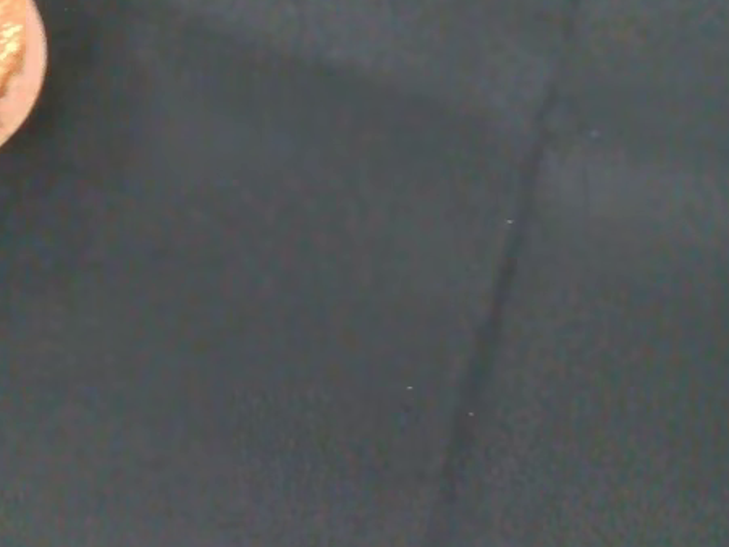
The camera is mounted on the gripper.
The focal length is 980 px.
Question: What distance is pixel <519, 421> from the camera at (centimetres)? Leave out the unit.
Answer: 30.5

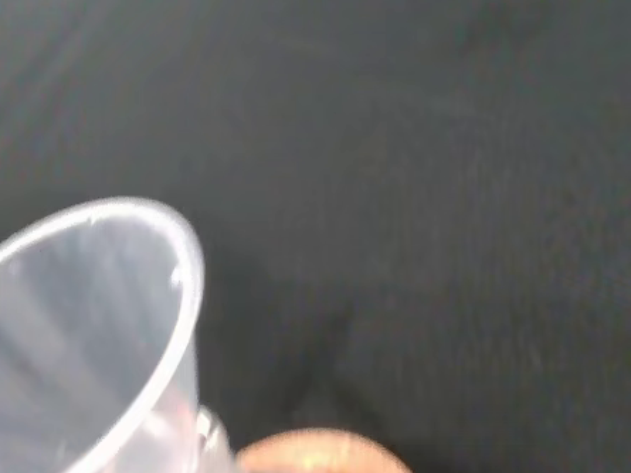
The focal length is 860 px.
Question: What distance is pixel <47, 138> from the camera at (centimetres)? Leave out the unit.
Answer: 44.1

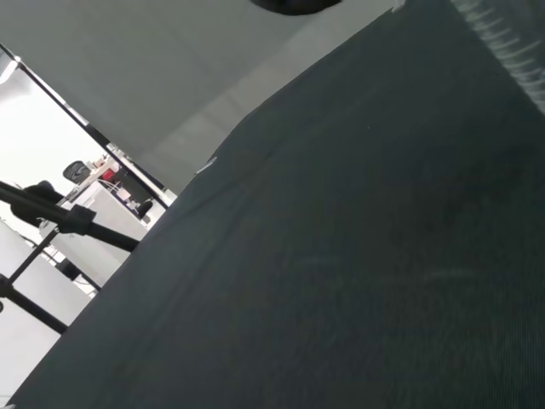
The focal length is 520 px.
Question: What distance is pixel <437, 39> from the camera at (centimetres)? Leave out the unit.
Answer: 43.3

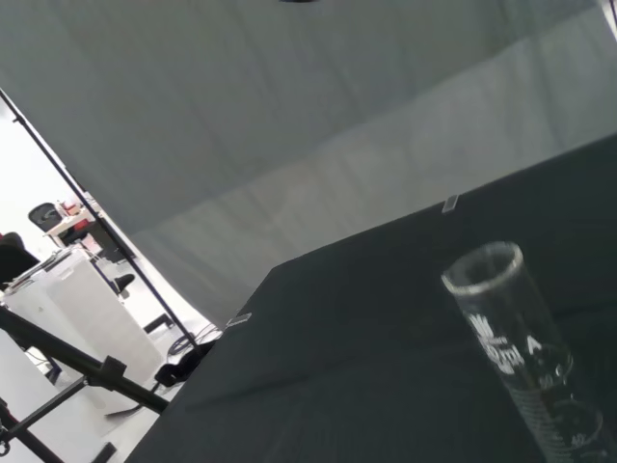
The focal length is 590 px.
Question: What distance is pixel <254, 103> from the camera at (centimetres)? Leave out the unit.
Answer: 185.6

